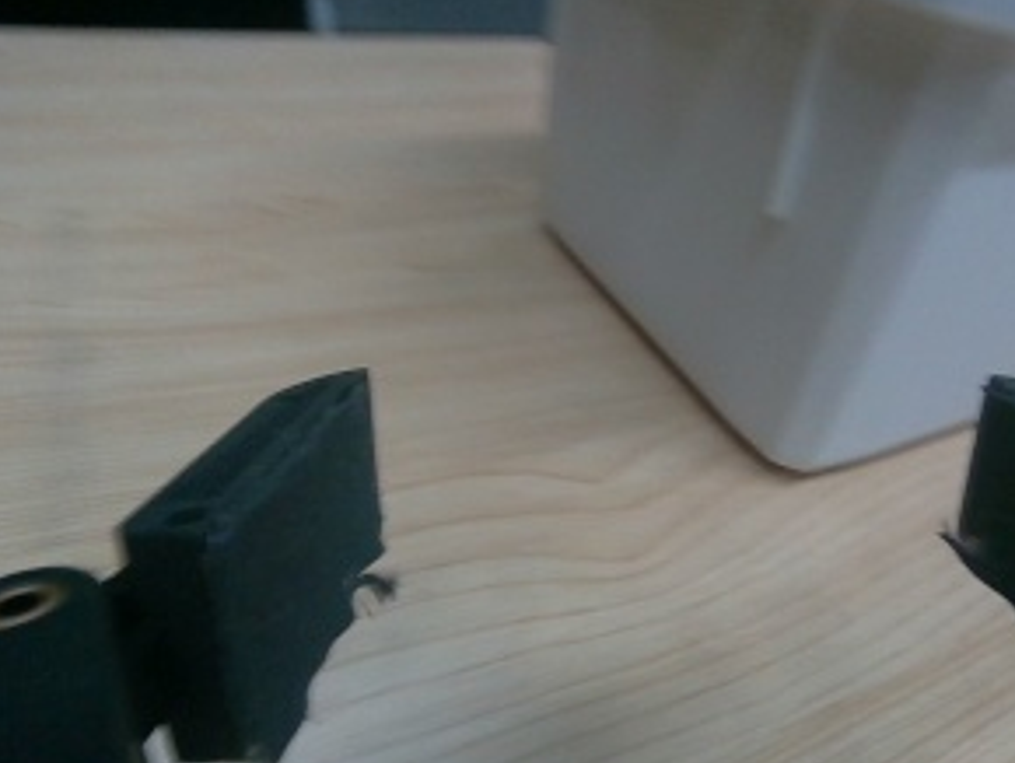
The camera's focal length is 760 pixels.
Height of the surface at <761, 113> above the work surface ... 8.6 cm.
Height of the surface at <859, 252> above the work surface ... 7.0 cm.
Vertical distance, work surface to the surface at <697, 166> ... 6.5 cm.
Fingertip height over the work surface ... 6.6 cm.
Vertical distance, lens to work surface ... 14.2 cm.
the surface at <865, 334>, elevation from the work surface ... 5.1 cm.
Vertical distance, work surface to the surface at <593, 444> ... 0.0 cm.
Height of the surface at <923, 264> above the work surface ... 7.0 cm.
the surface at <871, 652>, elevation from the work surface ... 0.0 cm.
